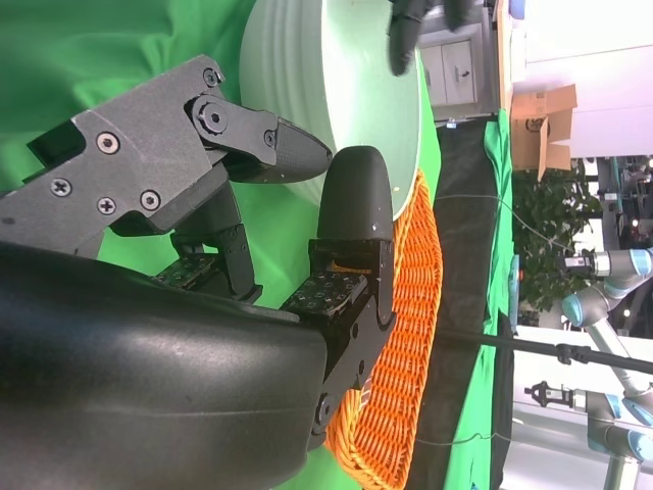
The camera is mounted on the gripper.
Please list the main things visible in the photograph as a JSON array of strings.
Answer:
["black gripper", "pale green container", "orange woven basket", "green cloth", "cardboard box", "green plants", "robot arms"]
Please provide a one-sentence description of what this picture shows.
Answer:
A black robotic gripper is positioned over a green cloth beside a pale container and an orange woven item, with a cardboard box, plants and robot arms in the background of a room that appears sideways.
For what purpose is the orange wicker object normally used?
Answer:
It is normally used for holding or carrying items.
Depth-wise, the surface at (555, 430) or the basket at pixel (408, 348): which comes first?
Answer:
basket at pixel (408, 348)
